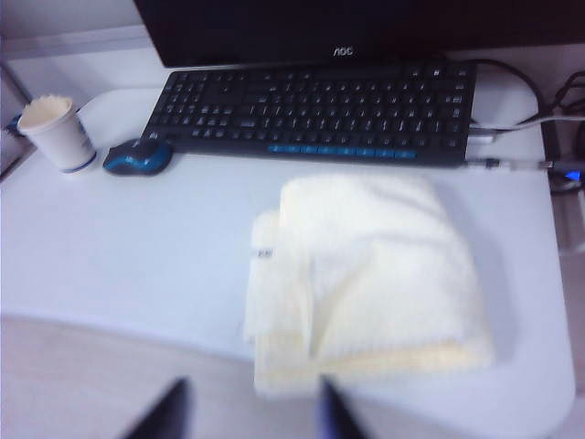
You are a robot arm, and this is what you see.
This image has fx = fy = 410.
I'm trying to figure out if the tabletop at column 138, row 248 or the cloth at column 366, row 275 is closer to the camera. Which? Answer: That would be the cloth.
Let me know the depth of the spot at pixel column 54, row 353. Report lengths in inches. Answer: It's about 18.4 in away.
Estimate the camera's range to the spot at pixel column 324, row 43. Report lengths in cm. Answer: 50.2 cm from the camera.
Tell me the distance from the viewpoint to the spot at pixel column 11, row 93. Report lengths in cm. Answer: Its depth is about 82.7 cm.
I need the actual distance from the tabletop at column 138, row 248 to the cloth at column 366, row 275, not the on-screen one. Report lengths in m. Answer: About 0.278 m.
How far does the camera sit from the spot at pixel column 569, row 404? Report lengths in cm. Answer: I'd say 27.4 cm.
